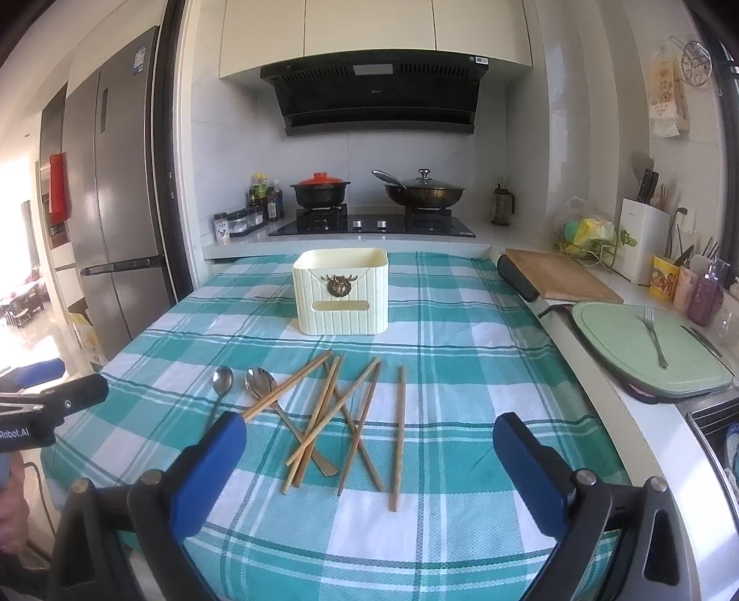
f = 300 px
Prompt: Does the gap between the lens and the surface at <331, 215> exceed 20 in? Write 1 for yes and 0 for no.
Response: 1

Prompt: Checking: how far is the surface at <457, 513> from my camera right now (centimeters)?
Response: Maybe 21.9 cm.

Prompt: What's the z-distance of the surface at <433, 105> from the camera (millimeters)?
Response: Close to 1097 mm.

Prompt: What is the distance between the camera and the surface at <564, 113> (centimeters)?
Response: Estimated at 73.4 cm.

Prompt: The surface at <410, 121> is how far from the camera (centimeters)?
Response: I'd estimate 118.1 cm.

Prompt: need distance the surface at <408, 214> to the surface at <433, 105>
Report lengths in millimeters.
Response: Best guess: 541 mm.

